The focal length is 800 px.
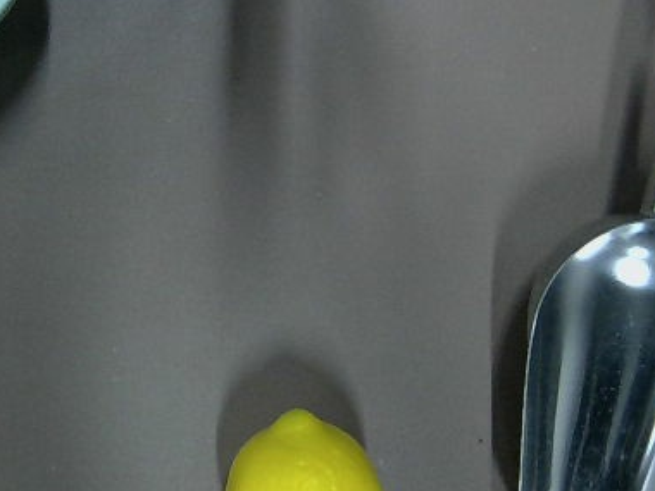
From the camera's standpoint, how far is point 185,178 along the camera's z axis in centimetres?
34.2

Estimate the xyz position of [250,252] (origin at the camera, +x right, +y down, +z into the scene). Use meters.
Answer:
(-0.034, 0.003, 0.348)

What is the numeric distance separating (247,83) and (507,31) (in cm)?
12.3

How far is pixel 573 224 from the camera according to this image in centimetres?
37.8

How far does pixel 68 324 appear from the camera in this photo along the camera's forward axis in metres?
0.333

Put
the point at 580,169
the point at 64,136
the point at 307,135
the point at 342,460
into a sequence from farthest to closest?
the point at 580,169, the point at 307,135, the point at 64,136, the point at 342,460

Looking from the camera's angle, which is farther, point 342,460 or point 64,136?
point 64,136

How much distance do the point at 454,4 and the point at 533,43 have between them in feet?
0.135

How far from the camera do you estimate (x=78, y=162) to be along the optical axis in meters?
0.332

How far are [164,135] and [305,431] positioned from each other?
137 mm

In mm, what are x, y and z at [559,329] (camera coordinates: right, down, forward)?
(95, 34, 346)

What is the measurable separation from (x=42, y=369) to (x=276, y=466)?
0.109 metres

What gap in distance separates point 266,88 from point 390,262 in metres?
0.095

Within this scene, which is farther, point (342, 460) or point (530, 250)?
point (530, 250)

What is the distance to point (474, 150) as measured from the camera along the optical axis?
1.208 ft

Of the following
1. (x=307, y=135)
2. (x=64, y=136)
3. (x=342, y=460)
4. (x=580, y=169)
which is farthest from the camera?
(x=580, y=169)

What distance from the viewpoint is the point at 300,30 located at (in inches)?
13.80

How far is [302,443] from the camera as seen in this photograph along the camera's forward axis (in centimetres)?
30.7

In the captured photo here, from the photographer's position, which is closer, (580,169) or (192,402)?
(192,402)

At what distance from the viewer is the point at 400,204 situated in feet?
1.186

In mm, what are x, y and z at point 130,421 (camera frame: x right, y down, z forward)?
(-84, 75, 340)

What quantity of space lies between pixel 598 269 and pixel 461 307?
0.198ft

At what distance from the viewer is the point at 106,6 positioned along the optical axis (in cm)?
33.3
